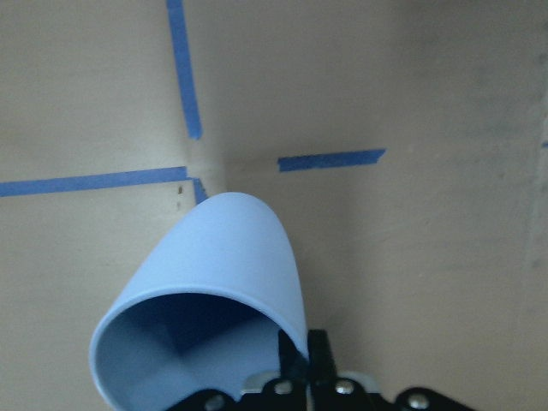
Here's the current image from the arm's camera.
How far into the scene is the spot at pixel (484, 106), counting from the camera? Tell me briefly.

10.2 inches, roughly.

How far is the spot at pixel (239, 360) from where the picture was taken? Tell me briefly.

It's roughly 7.3 inches from the lens.

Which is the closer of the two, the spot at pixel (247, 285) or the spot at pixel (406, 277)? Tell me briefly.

The spot at pixel (247, 285) is nearer.

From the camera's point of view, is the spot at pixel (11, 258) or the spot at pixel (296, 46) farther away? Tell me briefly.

The spot at pixel (11, 258) sits farther back.

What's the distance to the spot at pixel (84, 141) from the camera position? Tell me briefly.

It's roughly 10.5 inches from the lens.

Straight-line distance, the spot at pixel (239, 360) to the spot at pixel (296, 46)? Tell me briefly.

The distance is about 7.3 inches.

